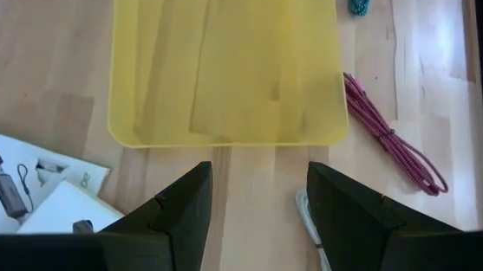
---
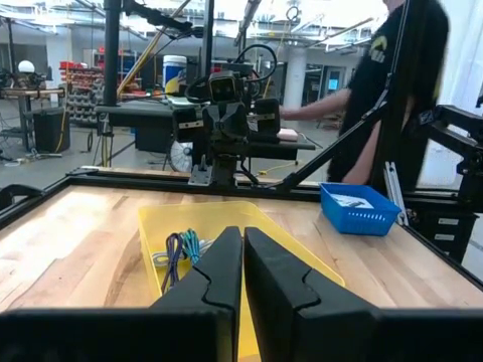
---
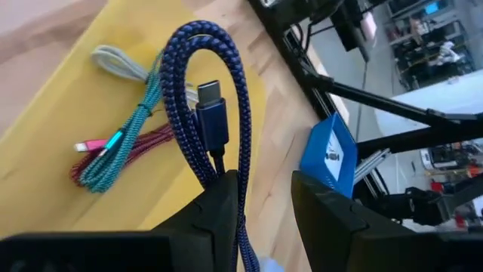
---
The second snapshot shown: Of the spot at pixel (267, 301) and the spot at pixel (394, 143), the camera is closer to the spot at pixel (267, 301).
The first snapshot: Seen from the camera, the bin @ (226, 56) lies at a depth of 28.8cm.
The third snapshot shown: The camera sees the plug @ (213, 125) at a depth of 8.9cm.
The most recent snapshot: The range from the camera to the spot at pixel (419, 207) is 65.1cm.
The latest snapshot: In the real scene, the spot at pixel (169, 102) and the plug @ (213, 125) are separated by 1.8cm, point to point.
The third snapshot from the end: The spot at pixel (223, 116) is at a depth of 27.7cm.
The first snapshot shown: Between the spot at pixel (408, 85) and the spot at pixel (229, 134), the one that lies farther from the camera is the spot at pixel (408, 85).
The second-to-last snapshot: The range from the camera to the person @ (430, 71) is 78.3cm.
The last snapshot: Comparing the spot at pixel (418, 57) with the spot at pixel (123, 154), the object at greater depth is the spot at pixel (418, 57).
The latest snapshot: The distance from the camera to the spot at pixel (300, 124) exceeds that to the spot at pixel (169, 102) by 41.5cm.
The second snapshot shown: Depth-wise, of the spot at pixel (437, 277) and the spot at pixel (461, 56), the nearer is the spot at pixel (437, 277).
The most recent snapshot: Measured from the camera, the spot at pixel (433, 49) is 363.7cm away.
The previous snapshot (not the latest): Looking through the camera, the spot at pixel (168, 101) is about 130.7cm away.
